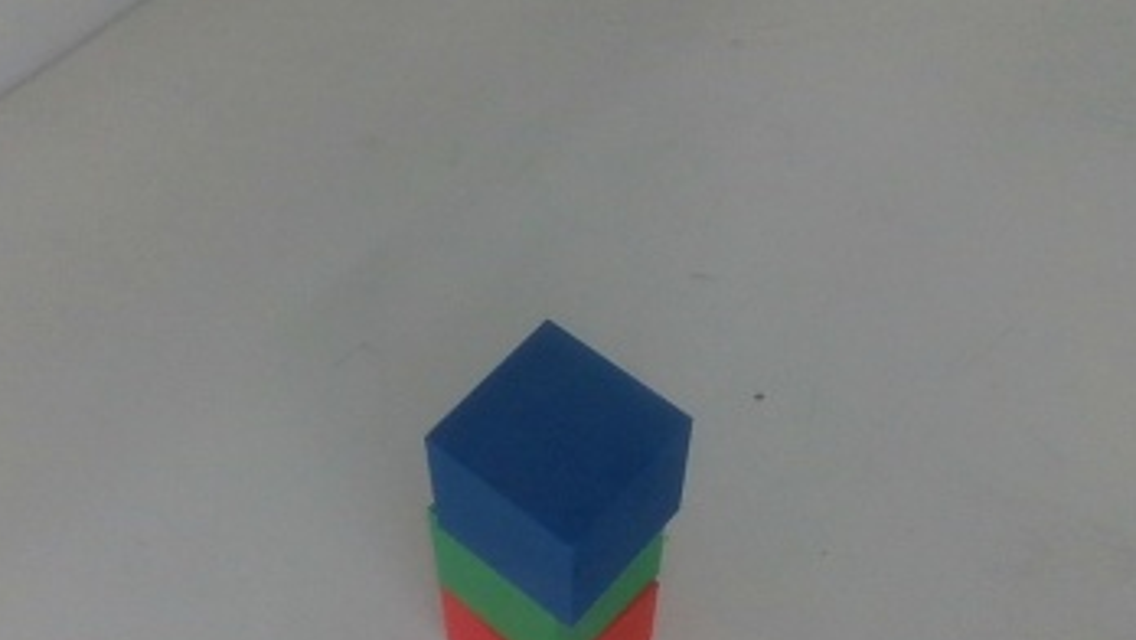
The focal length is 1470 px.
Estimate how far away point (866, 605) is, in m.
0.51
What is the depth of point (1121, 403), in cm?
55.7
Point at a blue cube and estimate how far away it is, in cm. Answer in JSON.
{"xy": [563, 442], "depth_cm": 37.8}
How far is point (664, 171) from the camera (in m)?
0.63
